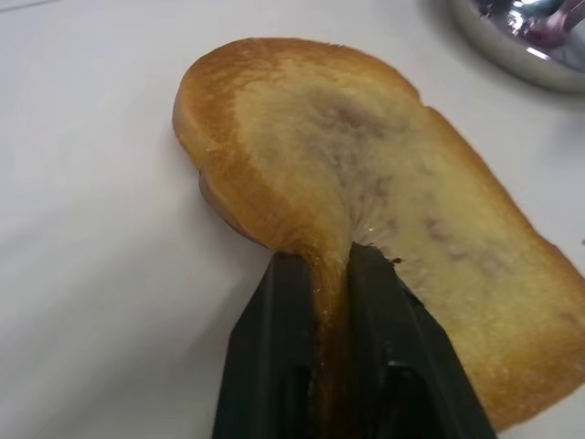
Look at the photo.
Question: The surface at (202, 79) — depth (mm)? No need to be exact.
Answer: about 114 mm

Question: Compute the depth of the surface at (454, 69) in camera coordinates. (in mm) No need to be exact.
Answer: about 207 mm

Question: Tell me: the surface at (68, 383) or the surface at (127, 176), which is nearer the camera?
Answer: the surface at (68, 383)

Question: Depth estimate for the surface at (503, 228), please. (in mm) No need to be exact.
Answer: about 119 mm

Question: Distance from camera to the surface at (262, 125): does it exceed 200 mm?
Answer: no

